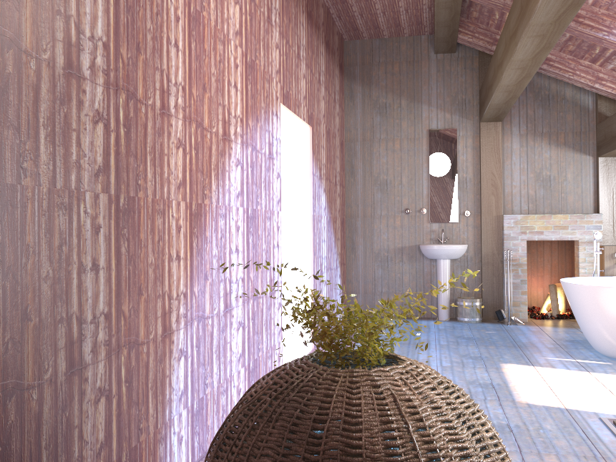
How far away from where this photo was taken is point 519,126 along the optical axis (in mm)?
7951

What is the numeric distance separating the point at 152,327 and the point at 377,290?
581 centimetres

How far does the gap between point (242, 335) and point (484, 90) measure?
4.75 metres

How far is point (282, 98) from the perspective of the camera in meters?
5.03

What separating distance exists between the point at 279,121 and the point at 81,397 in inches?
124

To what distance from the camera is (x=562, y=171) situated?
309 inches

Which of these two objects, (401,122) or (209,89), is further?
(401,122)

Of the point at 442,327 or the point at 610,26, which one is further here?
the point at 442,327

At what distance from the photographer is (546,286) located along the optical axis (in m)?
9.02

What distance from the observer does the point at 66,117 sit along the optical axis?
2.08 metres

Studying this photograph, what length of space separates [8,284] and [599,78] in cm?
698

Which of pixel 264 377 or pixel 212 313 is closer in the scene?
pixel 264 377

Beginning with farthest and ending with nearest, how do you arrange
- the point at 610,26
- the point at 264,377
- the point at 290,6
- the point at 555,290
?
1. the point at 555,290
2. the point at 610,26
3. the point at 290,6
4. the point at 264,377

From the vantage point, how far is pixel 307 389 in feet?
5.66

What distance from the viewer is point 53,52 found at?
2001 millimetres

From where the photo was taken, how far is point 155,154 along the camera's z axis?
274 centimetres

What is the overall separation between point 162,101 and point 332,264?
4.67 meters

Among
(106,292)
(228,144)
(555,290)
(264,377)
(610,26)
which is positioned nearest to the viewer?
(264,377)

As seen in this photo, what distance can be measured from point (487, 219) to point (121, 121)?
6.25 metres

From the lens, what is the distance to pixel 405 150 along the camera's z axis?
8215 mm

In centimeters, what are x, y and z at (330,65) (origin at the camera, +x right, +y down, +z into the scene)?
(25, -190, 727)

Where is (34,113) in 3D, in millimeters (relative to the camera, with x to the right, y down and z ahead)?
(-831, -358, 1907)

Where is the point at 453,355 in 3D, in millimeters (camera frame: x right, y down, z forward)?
(1308, 1119, 5735)
